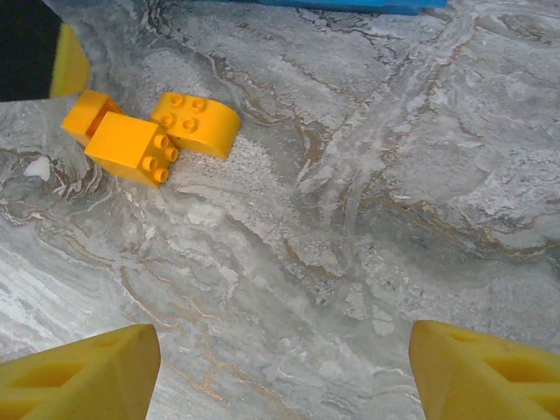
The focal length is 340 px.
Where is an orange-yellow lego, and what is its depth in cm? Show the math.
Location: (203, 126)
Edge pixels: (153, 112), (236, 135)
Size in the image = sqrt((236 - 153)**2 + (135 - 112)**2) = 86 px
Real size ~ 5.8 cm
Depth = focal length * real size / size in the image = 340 * 5.8 / 86 = 22.9 cm
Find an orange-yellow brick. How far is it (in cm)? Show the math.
Location: (82, 120)
Edge pixels: (70, 134), (108, 96)
Size in the image = sqrt((108 - 70)**2 + (134 - 96)**2) = 54 px
Real size ~ 3.5 cm
Depth = focal length * real size / size in the image = 340 * 3.5 / 54 = 22.0 cm
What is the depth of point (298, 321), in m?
0.193
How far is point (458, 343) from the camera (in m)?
0.076
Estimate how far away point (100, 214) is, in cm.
22.9
